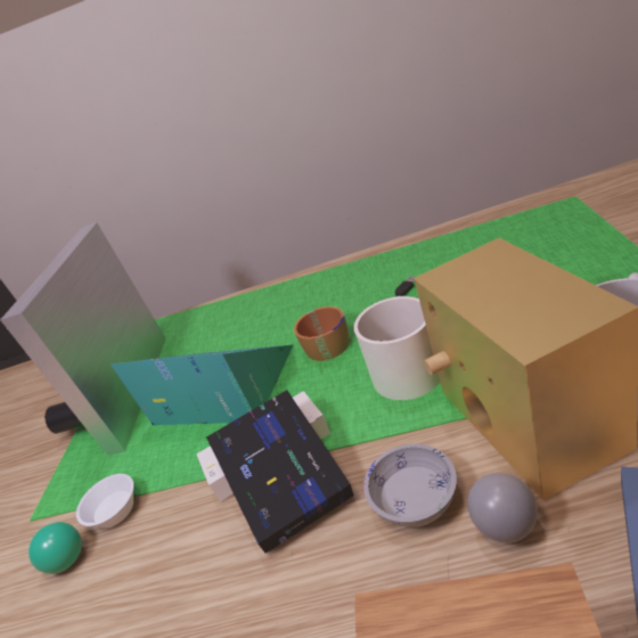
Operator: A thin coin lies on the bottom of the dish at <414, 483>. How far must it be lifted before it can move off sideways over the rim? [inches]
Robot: 0.6
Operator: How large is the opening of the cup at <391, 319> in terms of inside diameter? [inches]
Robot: 2.5
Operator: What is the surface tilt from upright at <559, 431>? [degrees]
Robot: 0
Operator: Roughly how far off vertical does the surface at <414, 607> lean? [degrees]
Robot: 90
